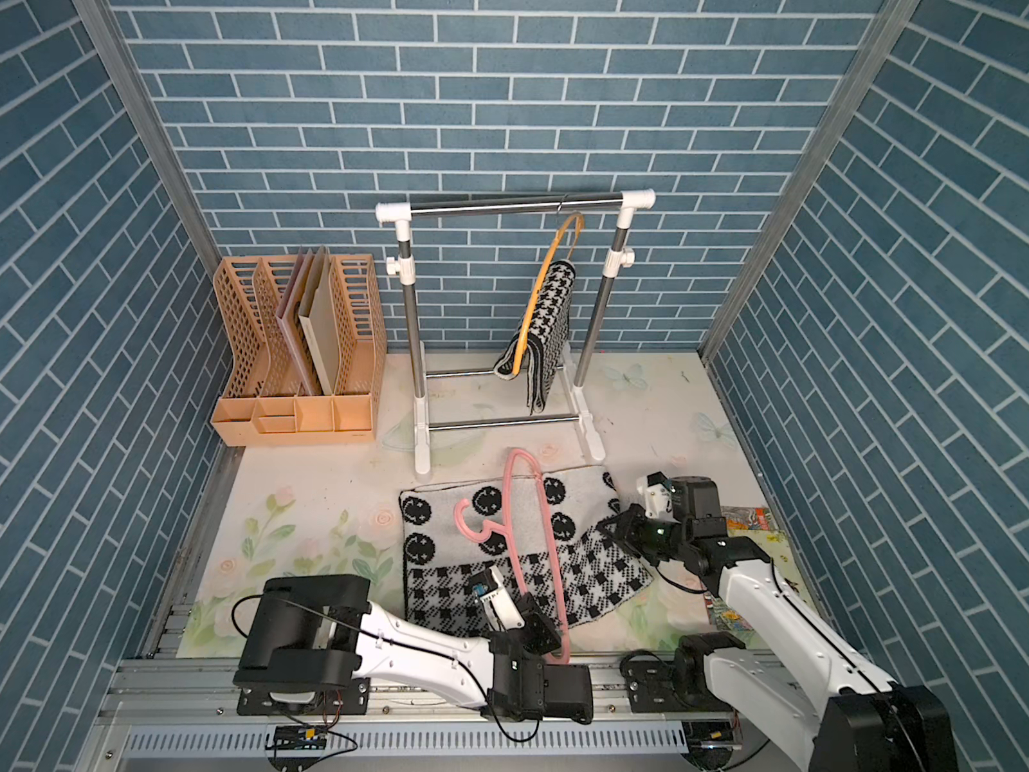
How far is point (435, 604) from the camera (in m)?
0.817
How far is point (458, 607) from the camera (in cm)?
81.2
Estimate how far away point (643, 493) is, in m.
0.820
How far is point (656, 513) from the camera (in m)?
0.780
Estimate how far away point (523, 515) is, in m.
0.927
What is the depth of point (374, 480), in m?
0.996
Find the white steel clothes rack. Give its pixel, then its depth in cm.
(593, 442), 101.2 cm
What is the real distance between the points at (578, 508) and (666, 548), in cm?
22.3
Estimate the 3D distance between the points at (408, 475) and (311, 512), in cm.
20.7
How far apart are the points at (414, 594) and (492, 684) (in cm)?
33.5
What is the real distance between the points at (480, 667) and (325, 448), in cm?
65.4
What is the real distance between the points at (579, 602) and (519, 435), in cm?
37.5
